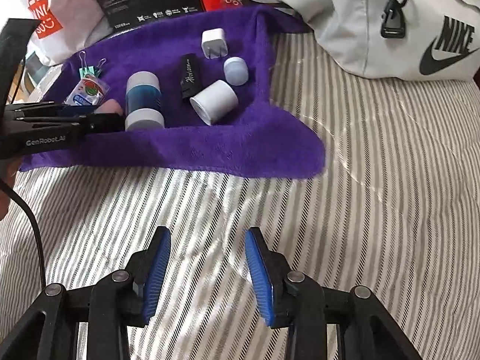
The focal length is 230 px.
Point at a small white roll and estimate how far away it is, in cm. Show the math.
Pixel: (216, 100)
Edges: (205, 87), (224, 115)
Size in the image = √((224 - 205)² + (115 - 87)²) = 34 px
Real size ≈ 2.9 cm
Depth = focal length · real size / size in the image = 230 · 2.9 / 34 = 19.6 cm
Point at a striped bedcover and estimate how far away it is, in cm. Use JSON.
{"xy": [400, 216], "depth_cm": 12.4}
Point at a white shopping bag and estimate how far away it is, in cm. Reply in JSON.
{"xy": [74, 25], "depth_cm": 32.9}
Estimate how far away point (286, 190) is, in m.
0.16
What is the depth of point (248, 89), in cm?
20.6
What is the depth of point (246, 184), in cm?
17.0
